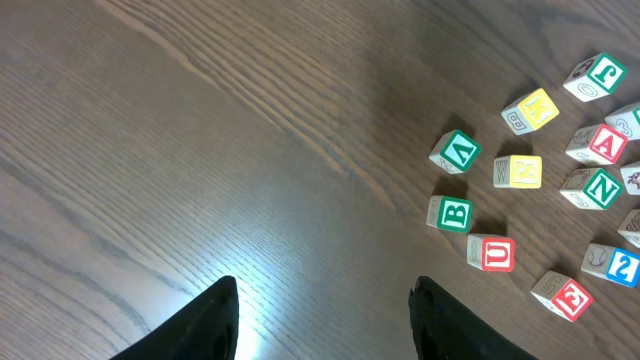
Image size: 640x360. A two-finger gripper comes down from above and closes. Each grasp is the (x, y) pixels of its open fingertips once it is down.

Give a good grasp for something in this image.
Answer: [[434, 187], [455, 238]]

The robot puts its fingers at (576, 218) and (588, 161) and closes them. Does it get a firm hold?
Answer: No

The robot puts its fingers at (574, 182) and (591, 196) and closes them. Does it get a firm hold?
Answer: No

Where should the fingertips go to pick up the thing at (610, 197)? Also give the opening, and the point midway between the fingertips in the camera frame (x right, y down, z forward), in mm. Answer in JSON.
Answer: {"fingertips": [[562, 176], [592, 211]], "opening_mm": 46, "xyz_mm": [257, 13, 324]}

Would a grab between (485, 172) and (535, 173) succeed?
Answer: Yes

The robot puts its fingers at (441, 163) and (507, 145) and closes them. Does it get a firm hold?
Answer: No

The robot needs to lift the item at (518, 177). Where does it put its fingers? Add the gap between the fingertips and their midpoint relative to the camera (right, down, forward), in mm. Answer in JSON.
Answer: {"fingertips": [[481, 189], [544, 165]], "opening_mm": 69, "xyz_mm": [191, -3, 323]}

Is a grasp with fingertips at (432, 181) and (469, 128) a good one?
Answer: Yes

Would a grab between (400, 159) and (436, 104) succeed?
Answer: No

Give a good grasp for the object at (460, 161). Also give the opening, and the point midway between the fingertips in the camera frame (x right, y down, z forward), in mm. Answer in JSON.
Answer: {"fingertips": [[428, 138], [471, 169]], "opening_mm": 53, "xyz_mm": [128, -27, 324]}

